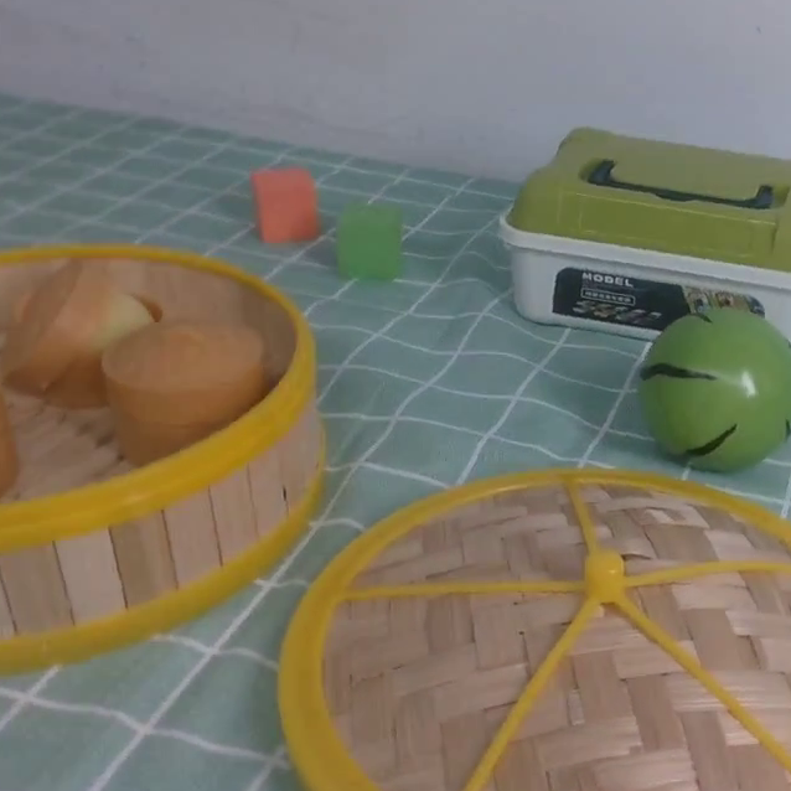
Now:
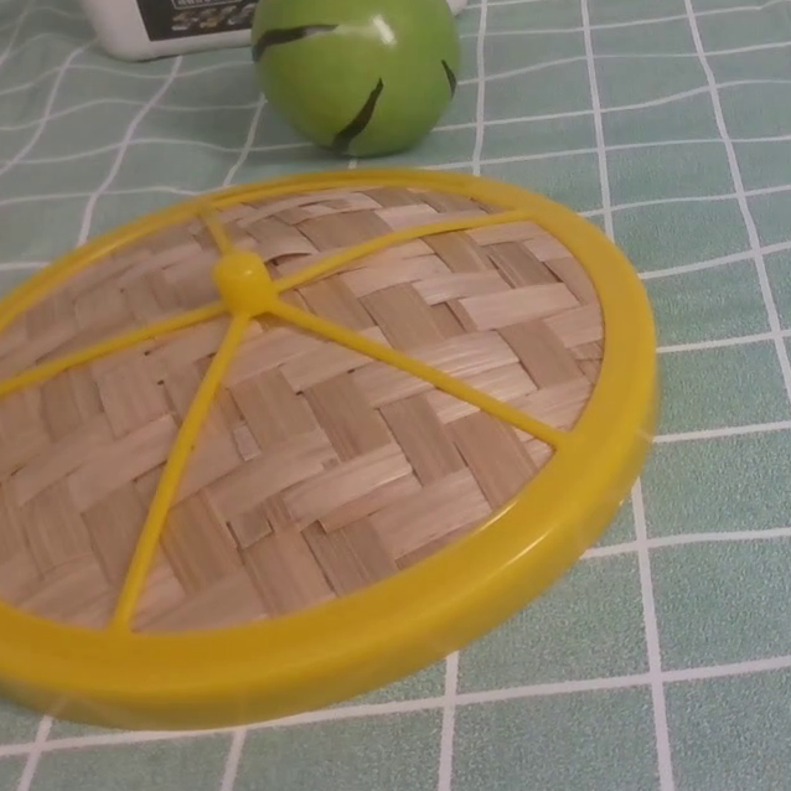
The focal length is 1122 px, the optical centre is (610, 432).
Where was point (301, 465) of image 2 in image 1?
[613, 744]
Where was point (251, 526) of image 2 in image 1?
[564, 782]
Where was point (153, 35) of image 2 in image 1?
[556, 309]
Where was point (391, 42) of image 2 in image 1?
[751, 395]
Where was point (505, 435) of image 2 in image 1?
[775, 772]
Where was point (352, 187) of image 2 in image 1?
[686, 499]
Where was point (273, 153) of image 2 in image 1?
[624, 439]
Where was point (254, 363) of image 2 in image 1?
[593, 642]
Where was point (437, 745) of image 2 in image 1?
out of view
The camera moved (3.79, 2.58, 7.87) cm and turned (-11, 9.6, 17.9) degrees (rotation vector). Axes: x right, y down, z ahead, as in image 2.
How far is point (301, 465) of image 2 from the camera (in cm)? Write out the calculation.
Same point in image 1: (613, 744)
Lens distortion: small
With the camera's turn undone = (613, 744) rotated by (11, -9.6, -17.9) degrees = (490, 539)
Disparity in x = 490 − 301 = 189 px
Pixels from centre = 490 − 610 = -120 px
Depth = (focal length × move right − pixels from centre × move ahead) / disparity = (1122 × 3.79 − (-120) × 7.87) / 189 = (4252.38 − (-944.4)) / 189 = 5196.78 / 189 = 27.5 cm
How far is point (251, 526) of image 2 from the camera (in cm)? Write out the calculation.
Same point in image 1: (564, 782)
Lens distortion: small
With the camera's turn undone = (564, 782) rotated by (11, -9.6, -17.9) degrees = (456, 588)
Disparity in x = 456 − 251 = 205 px
Pixels from centre = 456 − 610 = -154 px
Depth = (focal length × move right − pixels from centre × move ahead) / disparity = (1122 × 3.79 − (-154) × 7.87) / 205 = (4252.38 − (-1211.98)) / 205 = 5464.36 / 205 = 26.7 cm
